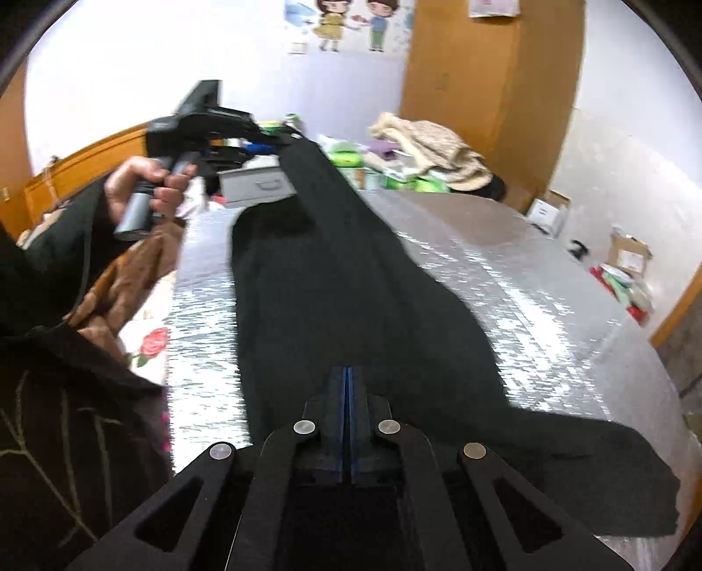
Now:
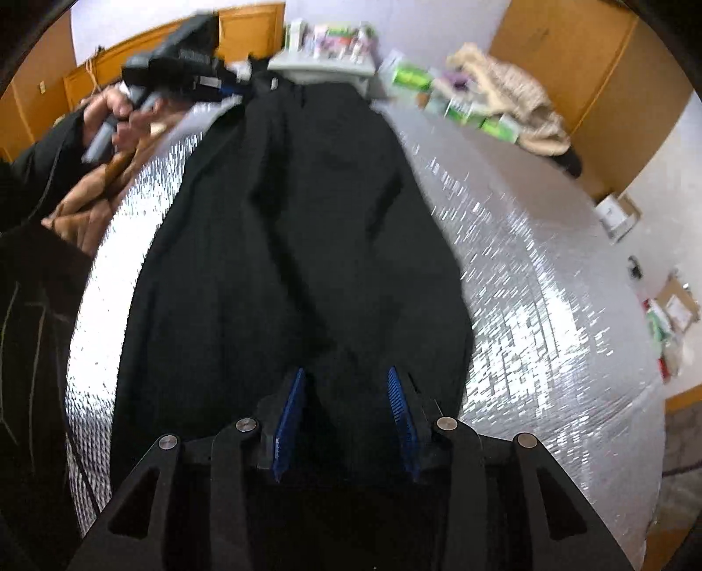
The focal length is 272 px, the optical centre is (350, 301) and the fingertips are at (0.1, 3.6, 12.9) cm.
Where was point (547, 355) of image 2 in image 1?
[525, 330]
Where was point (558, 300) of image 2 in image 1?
[519, 294]
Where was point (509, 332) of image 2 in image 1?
[494, 324]
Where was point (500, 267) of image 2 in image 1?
[474, 287]
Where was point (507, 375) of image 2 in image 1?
[505, 348]
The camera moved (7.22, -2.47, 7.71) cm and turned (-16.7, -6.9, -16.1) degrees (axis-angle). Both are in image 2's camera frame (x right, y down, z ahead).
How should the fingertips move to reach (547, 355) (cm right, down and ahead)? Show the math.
Match in image 1: (525, 330)
Lens distortion: too large to triangulate
Estimated depth ≈ 16.6 cm
Right of the camera ≈ 15.2 cm
Down from the camera ≈ 4.2 cm
From the fingertips = (right, down, depth) − fingertips = (15.2, 4.2, 16.6) − (0.1, 3.6, 12.9) = (15.1, 0.6, 3.7) cm
Between the fingers? no
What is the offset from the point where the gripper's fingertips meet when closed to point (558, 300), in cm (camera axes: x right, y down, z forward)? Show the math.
Match in image 1: (519, 294)
Lens distortion: too large to triangulate
Estimated depth ≈ 19.3 cm
Right of the camera ≈ 19.0 cm
Down from the camera ≈ -0.1 cm
From the fingertips = (right, down, depth) − fingertips = (19.0, -0.1, 19.3) − (0.1, 3.6, 12.9) = (18.9, -3.7, 6.4) cm
Between the fingers? no
